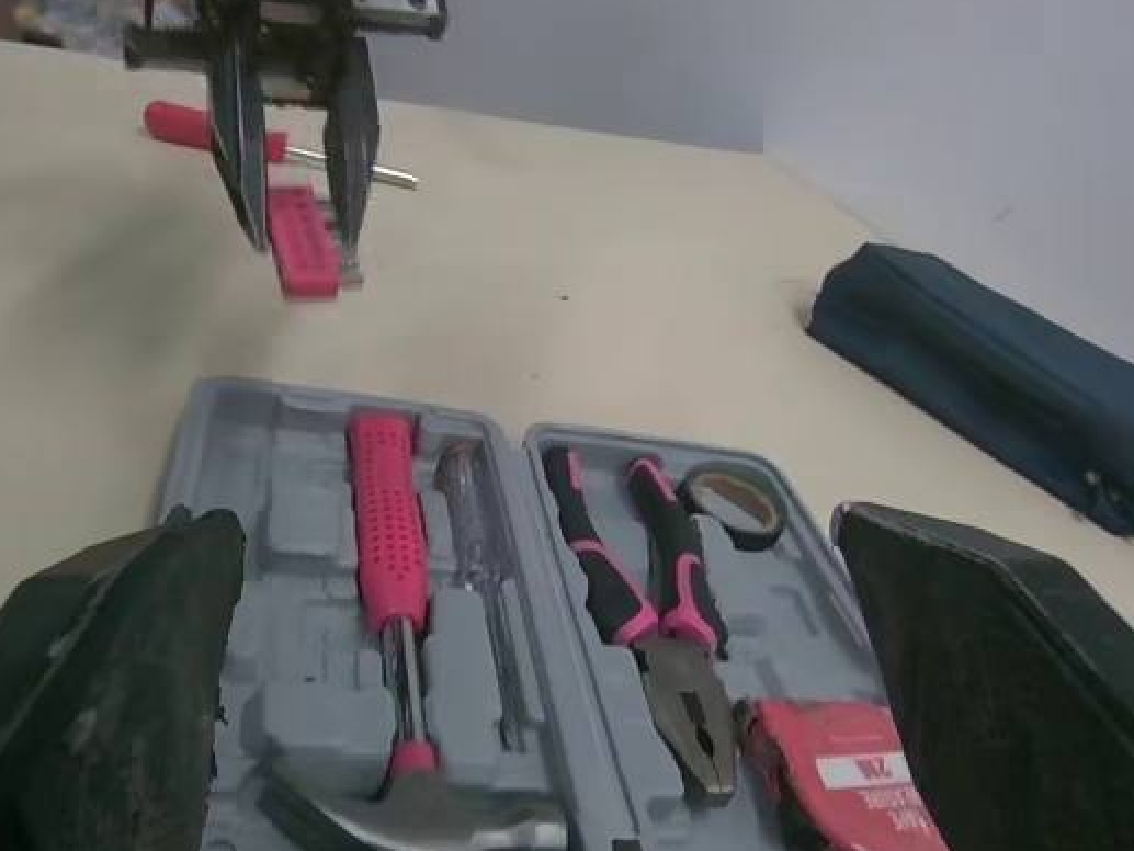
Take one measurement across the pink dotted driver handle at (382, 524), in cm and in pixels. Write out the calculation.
Physical size ~ 2.0 cm
Endpoints: (358, 526), (421, 522)
Size in pixels = sqrt((421 - 358)**2 + (526 - 522)**2) = 63 px
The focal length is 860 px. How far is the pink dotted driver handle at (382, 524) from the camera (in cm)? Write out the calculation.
Depth = focal length * physical size / size in pixels = 860 * 2.0 / 63 = 27.3 cm
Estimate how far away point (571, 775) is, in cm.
21.8
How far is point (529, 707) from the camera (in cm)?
23.4
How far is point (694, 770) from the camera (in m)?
0.231
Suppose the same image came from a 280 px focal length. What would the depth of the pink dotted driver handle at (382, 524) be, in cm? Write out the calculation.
Depth = focal length * physical size / size in pixels = 280 * 2.0 / 63 = 8.9 cm
